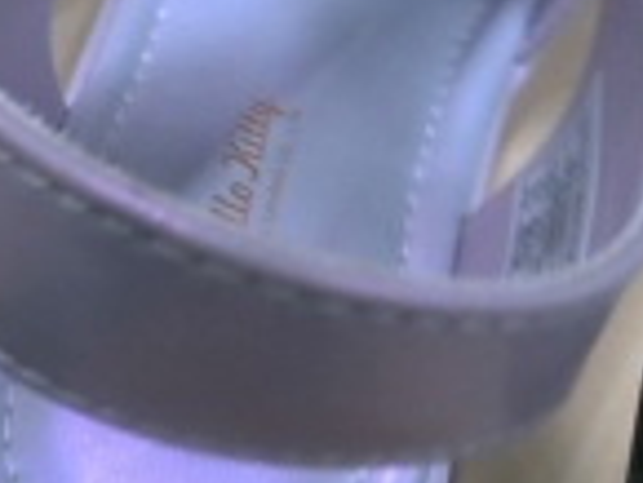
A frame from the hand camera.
Q: How far away does point 396,232 sit from the point where this was shot? A rough figure will do. Tell me briefly.
A: Roughly 11 cm.
Q: How far away does point 454,197 sit from the point where this was shot? A rough figure will do. Tell me briefly.
A: Roughly 11 cm.
Q: How far away does point 201,401 sit from the point where this was shot? A rough figure will do. Tell me briefly.
A: Roughly 6 cm.
Q: How far away does point 246,356 sit from the point where this was shot? A rough figure will do. Tell me briefly.
A: Roughly 6 cm.
Q: How far away does point 59,476 sit from the point where this was shot? A rough figure will do. Tell me briefly.
A: Roughly 9 cm.
Q: How far away does point 445,250 sit from the point where this was shot? A rough figure will do. Tell me briefly.
A: Roughly 11 cm.
Q: Any idea how far point 356,183 is from point 246,356? A rough figure will do. Tell me briefly.
A: Roughly 5 cm.
